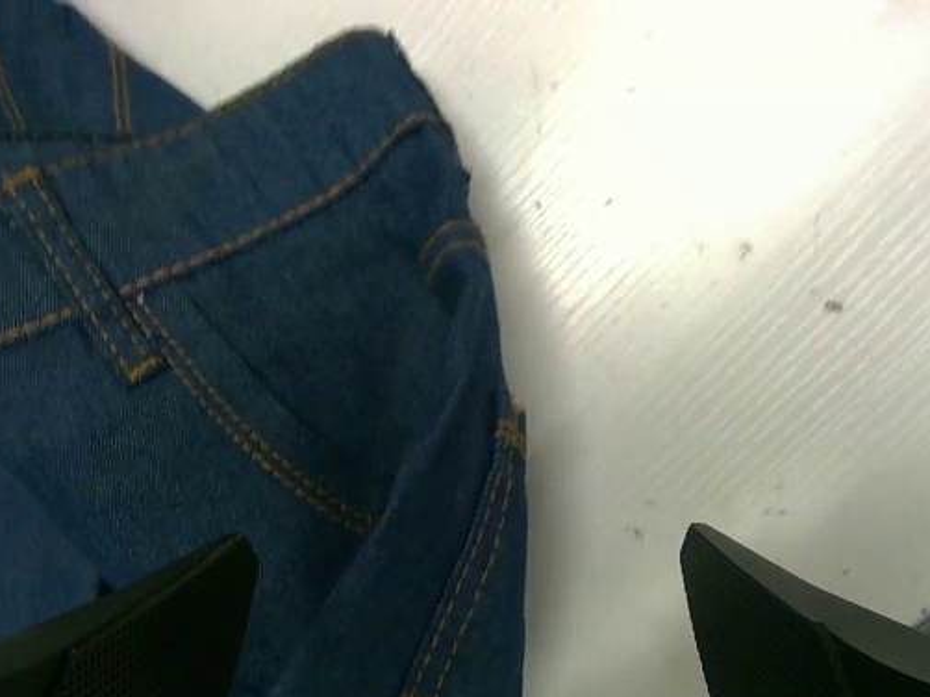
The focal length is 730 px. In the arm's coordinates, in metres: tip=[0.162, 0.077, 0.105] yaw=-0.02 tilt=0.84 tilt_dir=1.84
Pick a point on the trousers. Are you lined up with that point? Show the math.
Trousers: at (228, 408)
Going straight down, the gripper lands at: (563, 489)
Gap right in the image ≈ -0.079 m
Gap up in the image ≈ 0.028 m
Image right, in the arm's axes = (cos(yaw), sin(yaw)) = (cos(-0.02), sin(-0.02)) = (1.000, -0.020)
Image up, in the arm's axes = (-sin(yaw), cos(yaw)) = (0.020, 1.000)
Move = gap right × image right + gap up × image up = -0.079 × (1.000, -0.020) + 0.028 × (0.020, 1.000) = (-0.078, 0.030) m
New position = tip + move = (0.162, 0.077) + (-0.078, 0.030) = (0.084, 0.107) m
Distance to move = √((-0.078)² + 0.030²) = 0.084 m
Lined up (within 0.02 m)? 0.084 ≥ 0.02, so no
